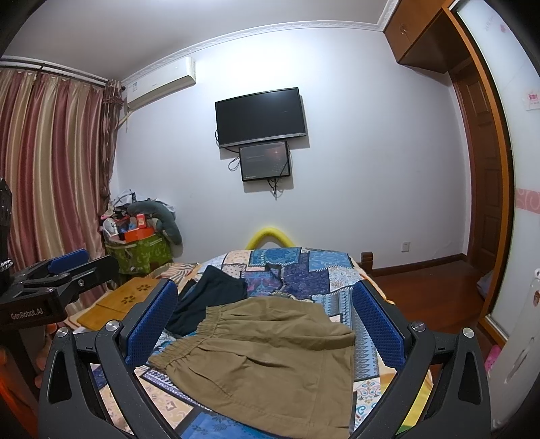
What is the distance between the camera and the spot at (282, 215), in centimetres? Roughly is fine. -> about 174 cm
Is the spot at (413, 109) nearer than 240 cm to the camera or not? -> yes
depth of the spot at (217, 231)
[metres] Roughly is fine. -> about 1.86 m
